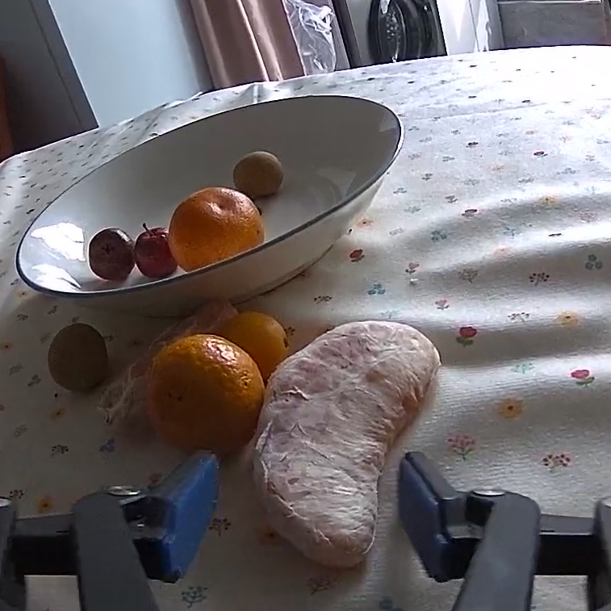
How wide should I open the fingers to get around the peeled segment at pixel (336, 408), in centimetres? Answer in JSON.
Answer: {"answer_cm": 3.9}
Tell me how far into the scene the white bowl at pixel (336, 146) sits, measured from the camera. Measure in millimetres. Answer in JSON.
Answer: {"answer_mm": 327}
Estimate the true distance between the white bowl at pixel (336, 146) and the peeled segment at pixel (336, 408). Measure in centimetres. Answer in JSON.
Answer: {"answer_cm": 19.2}
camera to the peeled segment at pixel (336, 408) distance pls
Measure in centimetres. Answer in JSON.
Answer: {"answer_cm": 18.1}
